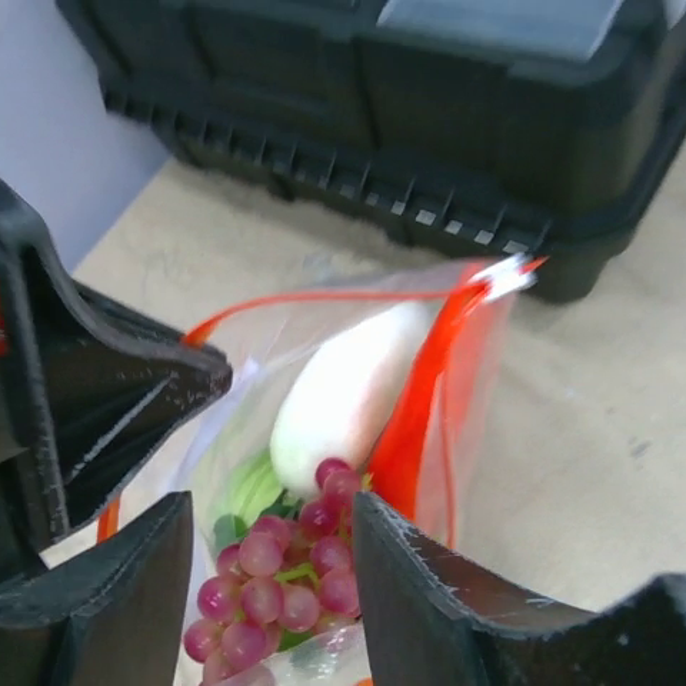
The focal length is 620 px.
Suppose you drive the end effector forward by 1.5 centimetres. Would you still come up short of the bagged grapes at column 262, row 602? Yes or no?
Yes
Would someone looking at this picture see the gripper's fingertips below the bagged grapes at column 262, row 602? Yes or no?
No
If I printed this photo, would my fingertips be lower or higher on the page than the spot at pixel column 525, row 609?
Higher
